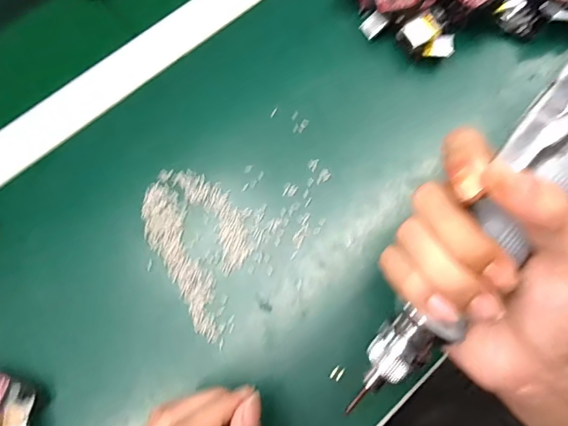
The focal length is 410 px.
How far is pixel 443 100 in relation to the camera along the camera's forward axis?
1.019 ft

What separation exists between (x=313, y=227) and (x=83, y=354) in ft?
0.582

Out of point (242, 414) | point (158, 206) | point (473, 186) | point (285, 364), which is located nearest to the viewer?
point (473, 186)

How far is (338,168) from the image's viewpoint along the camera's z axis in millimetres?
303

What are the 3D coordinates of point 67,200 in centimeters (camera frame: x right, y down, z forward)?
(-16.3, -1.1, 31.9)

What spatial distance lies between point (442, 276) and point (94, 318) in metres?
0.244

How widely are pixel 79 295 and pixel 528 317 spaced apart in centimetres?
27.9

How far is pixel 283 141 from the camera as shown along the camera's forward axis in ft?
1.015

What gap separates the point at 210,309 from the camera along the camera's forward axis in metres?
0.284

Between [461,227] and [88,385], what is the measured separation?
260 mm

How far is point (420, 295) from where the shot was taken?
0.576ft

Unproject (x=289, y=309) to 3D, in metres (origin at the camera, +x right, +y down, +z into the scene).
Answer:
(0.004, 0.062, 0.282)

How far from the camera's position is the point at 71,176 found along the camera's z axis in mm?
323

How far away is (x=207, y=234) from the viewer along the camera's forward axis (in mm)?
296

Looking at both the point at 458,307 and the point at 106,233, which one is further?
the point at 106,233

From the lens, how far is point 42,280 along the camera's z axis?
299 millimetres

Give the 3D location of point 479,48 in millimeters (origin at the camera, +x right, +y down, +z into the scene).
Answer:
(159, -134, 317)

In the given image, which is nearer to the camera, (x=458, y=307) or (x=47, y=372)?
(x=458, y=307)

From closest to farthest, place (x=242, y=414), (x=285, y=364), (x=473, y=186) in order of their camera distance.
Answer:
(x=473, y=186) → (x=242, y=414) → (x=285, y=364)

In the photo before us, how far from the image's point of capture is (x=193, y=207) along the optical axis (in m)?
0.300

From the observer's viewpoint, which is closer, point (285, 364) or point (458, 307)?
point (458, 307)

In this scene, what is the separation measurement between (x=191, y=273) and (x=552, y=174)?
22.0 cm
